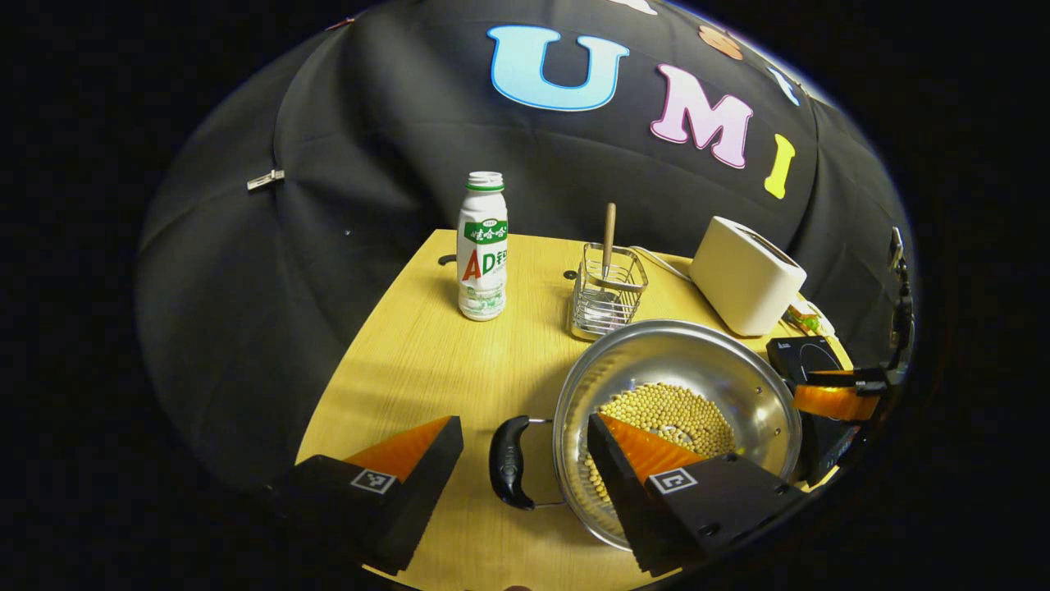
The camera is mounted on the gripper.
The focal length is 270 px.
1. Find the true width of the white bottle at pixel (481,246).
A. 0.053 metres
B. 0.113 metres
A
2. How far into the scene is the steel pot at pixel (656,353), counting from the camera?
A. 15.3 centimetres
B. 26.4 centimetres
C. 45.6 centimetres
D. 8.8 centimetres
B
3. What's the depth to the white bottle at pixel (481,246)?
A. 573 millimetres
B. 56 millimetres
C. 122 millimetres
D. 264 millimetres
D
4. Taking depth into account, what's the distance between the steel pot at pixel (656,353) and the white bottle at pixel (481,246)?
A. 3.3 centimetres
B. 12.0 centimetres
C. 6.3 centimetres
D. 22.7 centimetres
D
